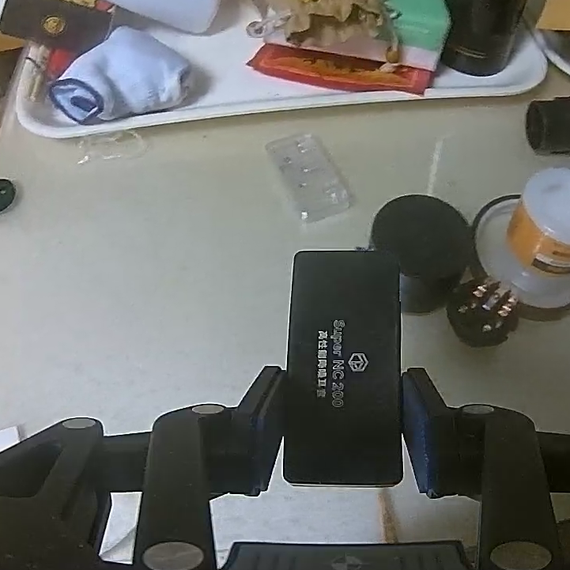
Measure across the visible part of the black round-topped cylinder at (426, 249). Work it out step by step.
Real size ≈ 6.3 cm
Opposite edges: (400, 197), (451, 297)
Size in the image = √((451 - 400)² + (297 - 197)²) = 112 px
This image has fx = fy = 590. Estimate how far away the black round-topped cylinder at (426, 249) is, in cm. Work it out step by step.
Distance from the camera = focal length · real size / size in the image = 590 · 6.3 / 112 = 33.2 cm
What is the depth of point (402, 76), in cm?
43.0
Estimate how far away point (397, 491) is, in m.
0.278
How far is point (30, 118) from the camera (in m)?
0.380
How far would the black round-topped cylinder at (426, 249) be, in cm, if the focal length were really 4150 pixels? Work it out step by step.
Distance from the camera = focal length · real size / size in the image = 4150 · 6.3 / 112 = 233.4 cm
